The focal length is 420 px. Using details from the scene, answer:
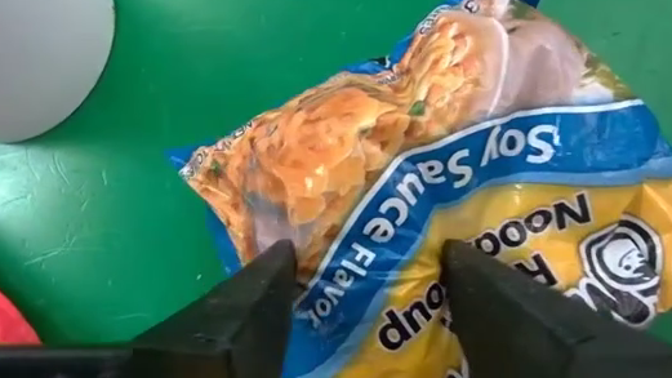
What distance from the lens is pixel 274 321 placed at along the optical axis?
0.081 meters

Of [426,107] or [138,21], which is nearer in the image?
[426,107]

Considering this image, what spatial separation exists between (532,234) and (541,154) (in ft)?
0.063

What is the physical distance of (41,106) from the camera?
0.164 meters

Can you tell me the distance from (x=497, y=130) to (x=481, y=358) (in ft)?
0.166

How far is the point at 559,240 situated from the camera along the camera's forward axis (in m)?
0.098

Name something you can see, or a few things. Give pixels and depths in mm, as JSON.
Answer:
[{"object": "yellow-and-blue soy sauce packet", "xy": [458, 208], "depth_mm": 100}]

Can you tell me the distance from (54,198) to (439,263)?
0.155 m

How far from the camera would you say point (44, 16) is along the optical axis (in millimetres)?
147

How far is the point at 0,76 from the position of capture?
0.468 ft

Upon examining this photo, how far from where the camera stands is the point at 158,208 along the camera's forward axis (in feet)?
0.521

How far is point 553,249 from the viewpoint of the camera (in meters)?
0.098

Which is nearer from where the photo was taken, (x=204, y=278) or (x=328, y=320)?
(x=328, y=320)

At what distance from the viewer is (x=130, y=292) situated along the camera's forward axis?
0.157 m

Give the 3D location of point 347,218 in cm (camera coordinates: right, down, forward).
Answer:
(0.3, 0.7, 9.7)

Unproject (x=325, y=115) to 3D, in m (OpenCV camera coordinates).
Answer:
(-0.003, -0.018, 0.103)

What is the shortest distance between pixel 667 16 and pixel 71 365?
177mm

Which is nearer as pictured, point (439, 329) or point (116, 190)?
point (439, 329)
